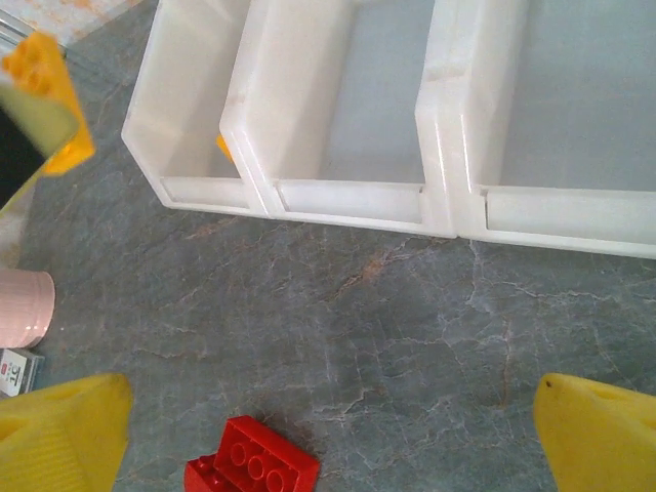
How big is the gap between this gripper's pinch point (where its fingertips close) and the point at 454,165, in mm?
113

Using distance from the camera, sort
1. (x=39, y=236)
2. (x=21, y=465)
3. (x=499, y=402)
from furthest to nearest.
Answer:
(x=39, y=236) > (x=499, y=402) > (x=21, y=465)

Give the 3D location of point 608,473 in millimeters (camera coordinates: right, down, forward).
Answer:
(49, 41, 71)

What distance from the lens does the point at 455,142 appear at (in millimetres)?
162

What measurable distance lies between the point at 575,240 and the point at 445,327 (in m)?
0.081

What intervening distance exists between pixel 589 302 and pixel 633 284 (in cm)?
1.9

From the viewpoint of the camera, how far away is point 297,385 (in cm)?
26.0

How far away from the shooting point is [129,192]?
422mm

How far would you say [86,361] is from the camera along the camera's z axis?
400 mm

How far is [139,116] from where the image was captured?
0.295 metres

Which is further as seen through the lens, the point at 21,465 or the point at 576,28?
the point at 576,28

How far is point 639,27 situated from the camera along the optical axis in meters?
0.194

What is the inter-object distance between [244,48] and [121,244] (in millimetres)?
268

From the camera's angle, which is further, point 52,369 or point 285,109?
point 52,369

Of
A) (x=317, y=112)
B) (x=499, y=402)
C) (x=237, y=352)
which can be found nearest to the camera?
(x=499, y=402)

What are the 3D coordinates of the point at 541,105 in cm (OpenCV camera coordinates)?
(11.1, -7.3, 21.1)

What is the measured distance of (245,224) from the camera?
0.317 meters

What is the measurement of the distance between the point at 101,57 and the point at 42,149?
46.5cm

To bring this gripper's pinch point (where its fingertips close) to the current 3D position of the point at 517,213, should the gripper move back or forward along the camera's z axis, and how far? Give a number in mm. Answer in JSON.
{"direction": "forward", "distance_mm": 77}

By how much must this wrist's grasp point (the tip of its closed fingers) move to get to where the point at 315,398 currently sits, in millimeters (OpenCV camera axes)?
(-11, 63, 158)

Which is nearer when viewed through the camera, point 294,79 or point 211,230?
point 294,79

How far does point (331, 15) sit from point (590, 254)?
0.719ft

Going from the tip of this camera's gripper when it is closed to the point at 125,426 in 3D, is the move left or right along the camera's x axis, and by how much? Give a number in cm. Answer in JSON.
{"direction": "left", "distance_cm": 4.9}

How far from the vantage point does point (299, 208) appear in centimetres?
24.3

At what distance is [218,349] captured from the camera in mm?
304

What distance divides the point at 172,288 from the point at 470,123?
0.286m

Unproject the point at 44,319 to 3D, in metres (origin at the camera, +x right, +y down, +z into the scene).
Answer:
(-0.329, 0.088, 0.453)
